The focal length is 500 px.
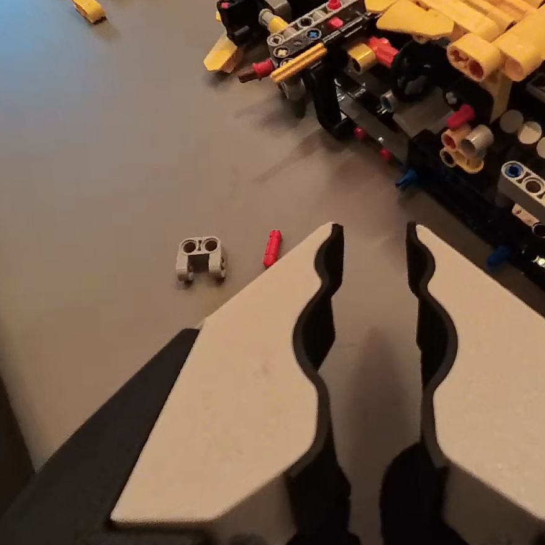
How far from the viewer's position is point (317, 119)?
0.227m

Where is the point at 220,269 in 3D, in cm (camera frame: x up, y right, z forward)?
(0.1, -1.6, 19.2)

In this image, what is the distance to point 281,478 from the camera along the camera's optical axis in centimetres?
6.9

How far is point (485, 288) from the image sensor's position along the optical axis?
98mm

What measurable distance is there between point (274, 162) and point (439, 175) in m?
0.073

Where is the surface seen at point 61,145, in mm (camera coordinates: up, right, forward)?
(56, -89, 249)

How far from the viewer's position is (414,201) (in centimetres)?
19.5

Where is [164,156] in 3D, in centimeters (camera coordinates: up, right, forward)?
(5.0, -4.3, 23.3)

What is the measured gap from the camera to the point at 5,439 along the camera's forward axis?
17.6 cm

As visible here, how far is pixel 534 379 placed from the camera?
7.6 cm

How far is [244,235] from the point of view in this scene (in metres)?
0.205

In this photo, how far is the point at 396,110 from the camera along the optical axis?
0.635 ft

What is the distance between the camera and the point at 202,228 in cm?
21.0
